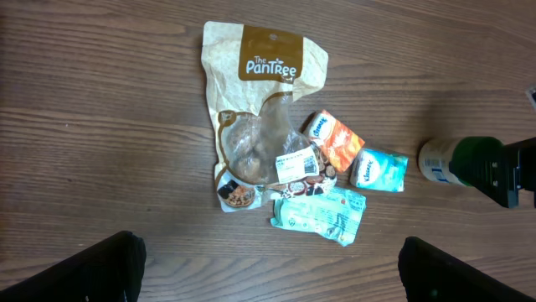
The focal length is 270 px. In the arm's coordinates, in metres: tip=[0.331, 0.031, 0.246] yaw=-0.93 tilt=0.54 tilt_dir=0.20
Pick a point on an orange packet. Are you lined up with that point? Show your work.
Orange packet: pixel (339, 143)
Where the gripper would land: (218, 185)
Gap right in the picture ≈ 0.152 m
Gap up in the picture ≈ 0.054 m
Picture right, in the arm's axes = (cos(yaw), sin(yaw)) = (cos(-0.93), sin(-0.93)) = (0.598, -0.802)
Picture up, in the arm's axes = (-sin(yaw), cos(yaw)) = (0.802, 0.598)
Move = gap right · picture right + gap up · picture up = 0.152 · (0.598, -0.802) + 0.054 · (0.802, 0.598) = (0.134, -0.090) m
New position = tip + move = (0.331, 0.031) + (0.134, -0.090) = (0.465, -0.059) m
Length of the move = √(0.134² + (-0.090)²) = 0.161 m
Lined up (within 0.02 m)? 0.161 ≥ 0.02, so no
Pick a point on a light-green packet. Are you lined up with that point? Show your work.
Light-green packet: pixel (324, 214)
Where the gripper would land: (218, 185)
Gap right in the picture ≈ 0.133 m
Gap up in the picture ≈ -0.037 m
Picture right, in the arm's axes = (cos(yaw), sin(yaw)) = (cos(-0.93), sin(-0.93)) = (0.598, -0.802)
Picture up, in the arm's axes = (-sin(yaw), cos(yaw)) = (0.802, 0.598)
Move = gap right · picture right + gap up · picture up = 0.133 · (0.598, -0.802) + (-0.037) · (0.802, 0.598) = (0.050, -0.129) m
New position = tip + move = (0.331, 0.031) + (0.050, -0.129) = (0.381, -0.098) m
Length of the move = √(0.050² + (-0.129)²) = 0.138 m
Lined up (within 0.02 m)? 0.138 ≥ 0.02, so no
